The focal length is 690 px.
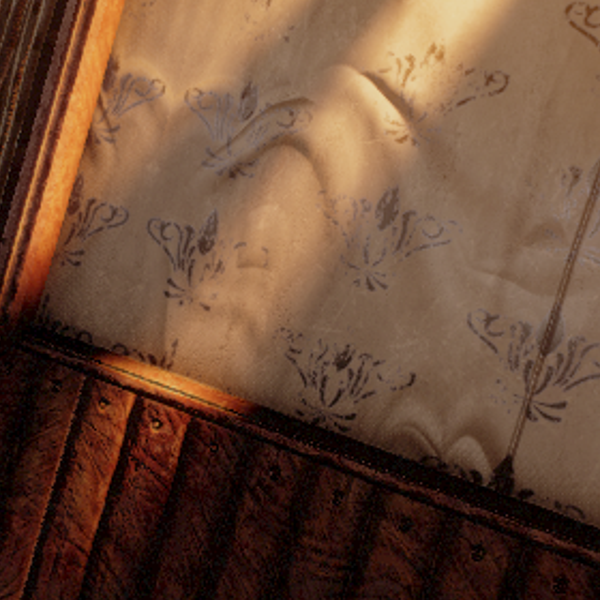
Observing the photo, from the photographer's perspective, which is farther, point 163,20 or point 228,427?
point 163,20

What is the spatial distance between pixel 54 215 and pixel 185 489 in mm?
775

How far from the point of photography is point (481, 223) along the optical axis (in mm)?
1525

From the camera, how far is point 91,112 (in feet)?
5.78

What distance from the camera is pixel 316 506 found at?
5.00 feet

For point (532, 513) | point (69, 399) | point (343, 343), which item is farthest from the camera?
point (69, 399)

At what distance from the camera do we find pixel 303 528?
1.53m

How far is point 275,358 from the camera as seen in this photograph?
161 cm

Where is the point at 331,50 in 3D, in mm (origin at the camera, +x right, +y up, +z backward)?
(63, 579, -1631)

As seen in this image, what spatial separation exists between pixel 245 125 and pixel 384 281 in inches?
20.1

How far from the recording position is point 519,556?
1.42 m

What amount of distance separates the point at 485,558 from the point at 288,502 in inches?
16.8

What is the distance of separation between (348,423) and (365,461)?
10cm

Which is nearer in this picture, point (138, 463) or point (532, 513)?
point (532, 513)

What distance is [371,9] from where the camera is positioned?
5.30 feet

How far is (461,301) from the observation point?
5.00ft

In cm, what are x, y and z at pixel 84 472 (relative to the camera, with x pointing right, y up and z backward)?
(-55, -44, -166)

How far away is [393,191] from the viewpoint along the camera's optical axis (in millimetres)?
1574

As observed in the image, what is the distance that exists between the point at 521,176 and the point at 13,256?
1.22m

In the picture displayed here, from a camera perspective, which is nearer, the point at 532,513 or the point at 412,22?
the point at 532,513

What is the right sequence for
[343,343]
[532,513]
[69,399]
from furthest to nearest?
[69,399], [343,343], [532,513]

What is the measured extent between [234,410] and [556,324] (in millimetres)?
720

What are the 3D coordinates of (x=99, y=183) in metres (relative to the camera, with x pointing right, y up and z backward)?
(-0.53, 0.30, -1.75)
